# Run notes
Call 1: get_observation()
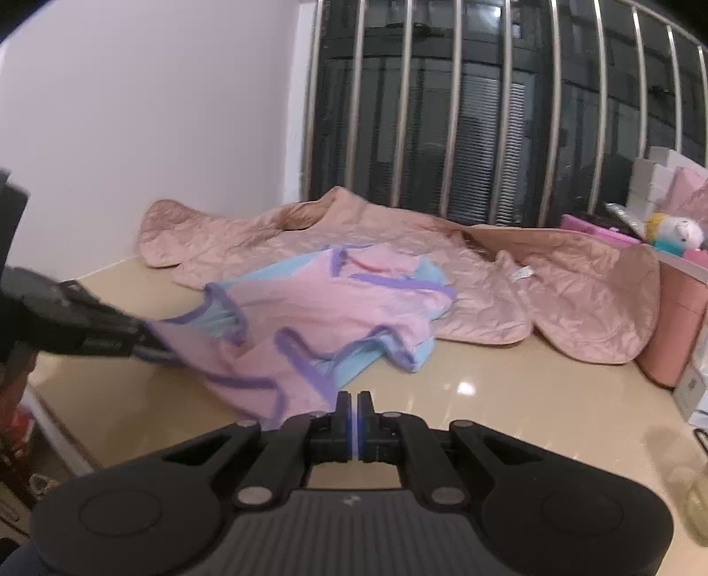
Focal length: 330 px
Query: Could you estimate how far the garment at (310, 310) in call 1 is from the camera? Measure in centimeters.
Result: Around 34.9 cm
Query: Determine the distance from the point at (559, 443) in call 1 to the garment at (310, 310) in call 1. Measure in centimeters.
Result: Around 27.2 cm
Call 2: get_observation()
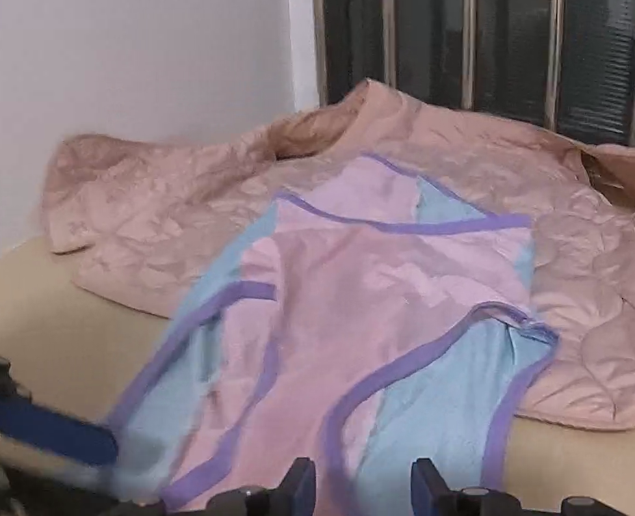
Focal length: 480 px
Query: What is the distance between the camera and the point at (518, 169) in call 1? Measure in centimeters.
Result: Around 76.6 cm
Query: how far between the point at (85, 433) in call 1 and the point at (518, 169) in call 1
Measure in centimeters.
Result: Around 102.0 cm
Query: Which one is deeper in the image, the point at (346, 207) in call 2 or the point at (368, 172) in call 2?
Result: The point at (368, 172) in call 2
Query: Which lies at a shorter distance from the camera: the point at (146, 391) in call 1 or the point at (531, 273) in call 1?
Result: The point at (146, 391) in call 1
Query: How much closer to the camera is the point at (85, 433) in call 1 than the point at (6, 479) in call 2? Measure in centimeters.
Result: 3.8 cm
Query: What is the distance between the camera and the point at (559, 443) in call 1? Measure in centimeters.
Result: Around 21.1 cm
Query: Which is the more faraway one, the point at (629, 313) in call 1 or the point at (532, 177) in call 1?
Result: The point at (532, 177) in call 1
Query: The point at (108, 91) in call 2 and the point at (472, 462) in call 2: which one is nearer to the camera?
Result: The point at (472, 462) in call 2
